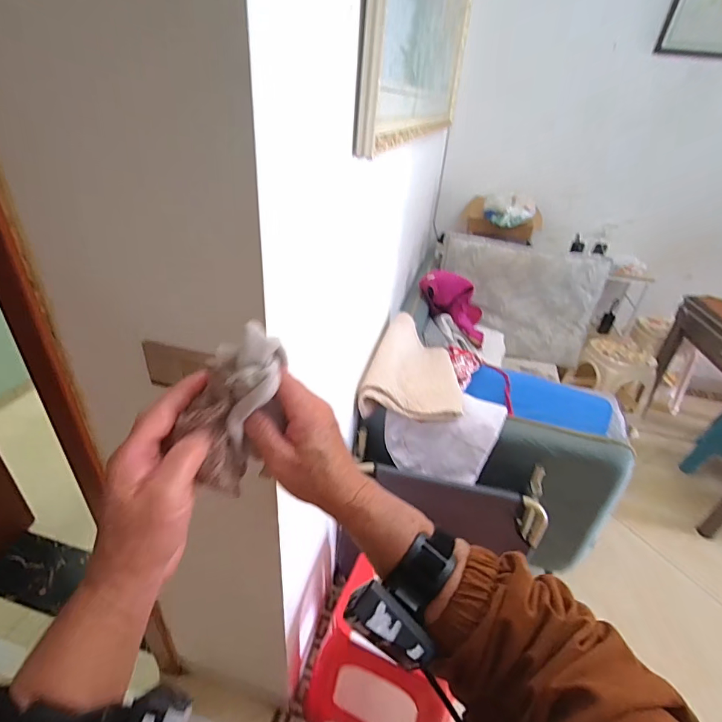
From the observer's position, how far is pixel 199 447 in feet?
0.996

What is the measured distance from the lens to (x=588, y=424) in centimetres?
145.7

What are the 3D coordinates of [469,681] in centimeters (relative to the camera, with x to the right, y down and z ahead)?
(7.8, 23.1, 29.3)

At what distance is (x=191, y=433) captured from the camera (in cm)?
30.8

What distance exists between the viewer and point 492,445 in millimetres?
1154

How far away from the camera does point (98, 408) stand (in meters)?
0.671

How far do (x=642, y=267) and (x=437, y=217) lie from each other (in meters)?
1.168

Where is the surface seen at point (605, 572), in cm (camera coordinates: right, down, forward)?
(101.0, 87.5, 168.2)

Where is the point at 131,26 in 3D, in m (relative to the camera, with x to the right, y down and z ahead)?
(-0.298, -0.434, 0.527)

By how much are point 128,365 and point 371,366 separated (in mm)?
705

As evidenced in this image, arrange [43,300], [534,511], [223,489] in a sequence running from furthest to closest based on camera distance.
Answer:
[534,511] → [43,300] → [223,489]

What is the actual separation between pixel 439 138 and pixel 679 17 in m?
1.110

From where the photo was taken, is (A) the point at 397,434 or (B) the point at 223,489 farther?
(A) the point at 397,434

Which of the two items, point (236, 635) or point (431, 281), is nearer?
point (236, 635)

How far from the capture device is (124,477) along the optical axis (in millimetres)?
274

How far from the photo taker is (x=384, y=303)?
1.447 meters

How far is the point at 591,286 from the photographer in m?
1.990

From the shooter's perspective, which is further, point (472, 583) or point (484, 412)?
point (484, 412)

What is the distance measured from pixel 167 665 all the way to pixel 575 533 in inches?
49.18

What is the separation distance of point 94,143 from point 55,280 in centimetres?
19.7

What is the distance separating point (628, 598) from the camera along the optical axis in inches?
64.14

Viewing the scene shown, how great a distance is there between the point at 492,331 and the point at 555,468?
0.892m

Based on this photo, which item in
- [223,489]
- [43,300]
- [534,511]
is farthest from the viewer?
[534,511]
